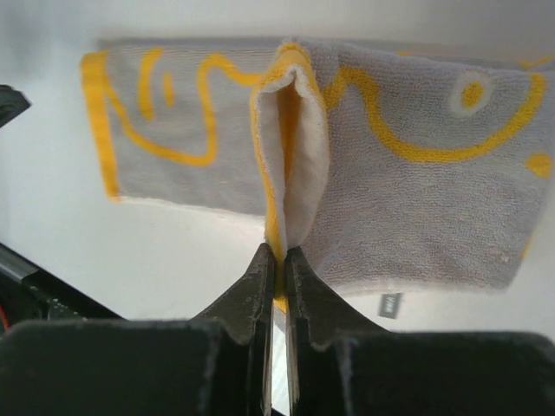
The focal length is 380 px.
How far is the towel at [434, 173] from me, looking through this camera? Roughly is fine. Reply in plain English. Approximately 0.21 m.
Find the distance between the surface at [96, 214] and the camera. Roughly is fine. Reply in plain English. 0.36 m.
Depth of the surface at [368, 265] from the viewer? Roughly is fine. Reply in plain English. It's 0.23 m away.
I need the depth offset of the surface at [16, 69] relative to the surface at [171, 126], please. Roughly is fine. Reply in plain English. 0.06 m farther.
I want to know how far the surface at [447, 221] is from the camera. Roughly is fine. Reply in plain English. 0.21 m or so.
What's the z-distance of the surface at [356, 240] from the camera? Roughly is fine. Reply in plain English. 0.22 m or so.
